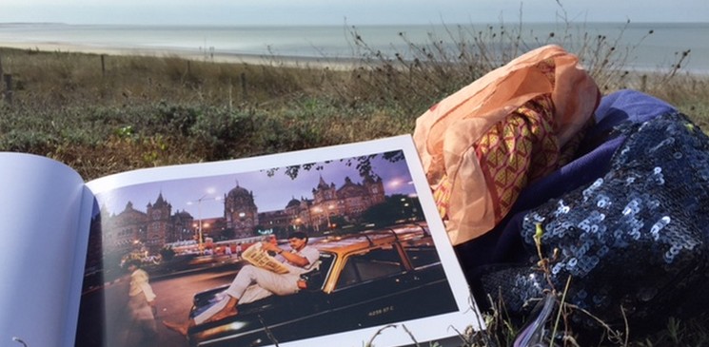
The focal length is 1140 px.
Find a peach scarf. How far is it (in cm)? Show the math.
Location: (502, 135)
Edges: (437, 203), (578, 59)
Size in pixels = √((578 − 437)² + (203 − 59)²) = 202 px
True size ≈ 20.0 cm
Depth = focal length × true size ÷ size in pixels = 1140 × 20.0 ÷ 202 = 112.9 cm
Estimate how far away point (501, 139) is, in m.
1.099
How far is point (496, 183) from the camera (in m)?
1.085
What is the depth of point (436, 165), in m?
1.188
